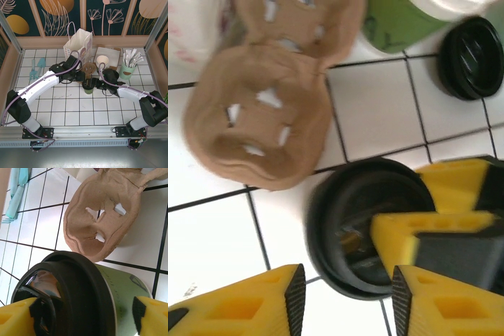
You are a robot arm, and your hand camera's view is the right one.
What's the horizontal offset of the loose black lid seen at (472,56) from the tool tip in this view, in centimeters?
14.3cm to the right
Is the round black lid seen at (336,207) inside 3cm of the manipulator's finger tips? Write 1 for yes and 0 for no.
0
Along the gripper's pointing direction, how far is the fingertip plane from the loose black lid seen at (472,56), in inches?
11.1in
